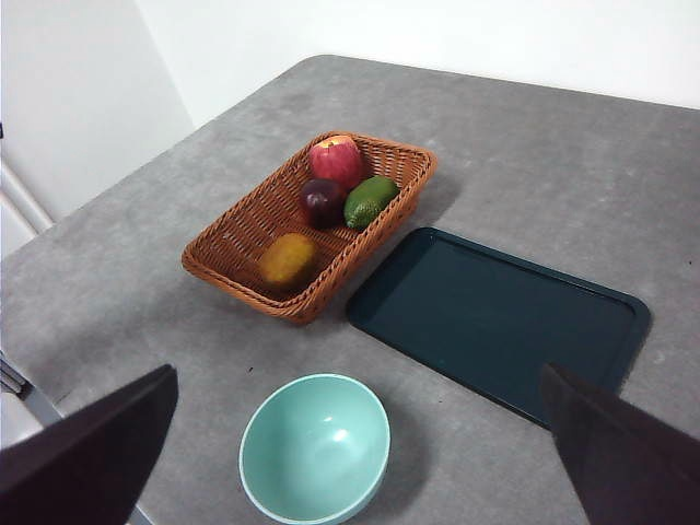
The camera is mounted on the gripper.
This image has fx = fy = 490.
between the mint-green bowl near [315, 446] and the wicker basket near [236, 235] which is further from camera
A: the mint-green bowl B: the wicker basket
B
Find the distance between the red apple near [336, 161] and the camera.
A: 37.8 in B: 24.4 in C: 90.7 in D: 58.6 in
B
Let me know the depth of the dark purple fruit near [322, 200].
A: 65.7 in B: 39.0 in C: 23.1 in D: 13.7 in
C
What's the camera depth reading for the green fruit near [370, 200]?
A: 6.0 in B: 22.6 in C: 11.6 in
B
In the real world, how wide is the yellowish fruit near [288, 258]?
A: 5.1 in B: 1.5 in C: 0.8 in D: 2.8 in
D
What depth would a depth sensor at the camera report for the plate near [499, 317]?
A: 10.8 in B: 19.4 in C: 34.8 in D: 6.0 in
B
